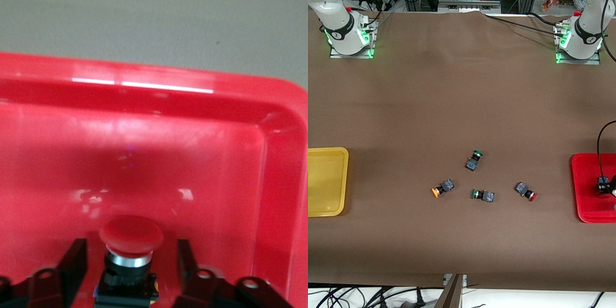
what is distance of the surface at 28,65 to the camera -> ~126 millimetres
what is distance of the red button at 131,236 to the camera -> ~144 millimetres
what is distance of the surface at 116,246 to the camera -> ~137 millimetres
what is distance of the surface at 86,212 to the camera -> ~165 millimetres
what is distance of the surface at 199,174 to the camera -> ~169 millimetres
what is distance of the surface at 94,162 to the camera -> ~163 millimetres
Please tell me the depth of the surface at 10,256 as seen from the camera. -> ~163 millimetres
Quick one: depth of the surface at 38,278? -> ~108 millimetres
